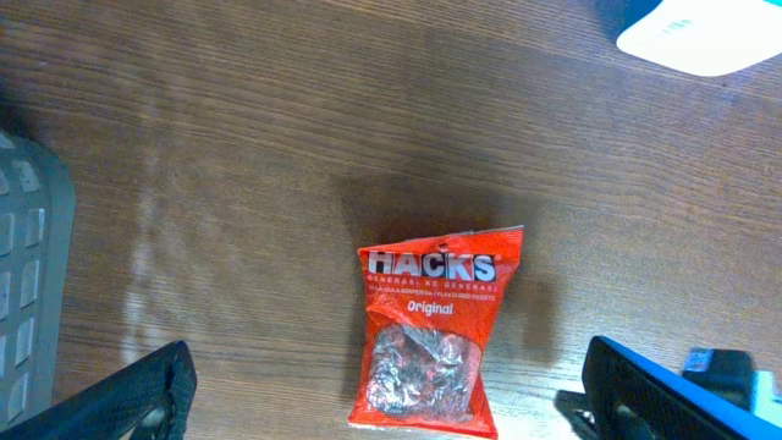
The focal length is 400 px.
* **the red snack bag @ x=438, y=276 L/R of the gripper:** Right
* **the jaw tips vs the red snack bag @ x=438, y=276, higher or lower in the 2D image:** Lower
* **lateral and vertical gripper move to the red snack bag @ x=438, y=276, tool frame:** 31 mm right, 82 mm down
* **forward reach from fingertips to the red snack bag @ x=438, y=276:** 157 mm
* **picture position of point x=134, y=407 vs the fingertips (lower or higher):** Lower
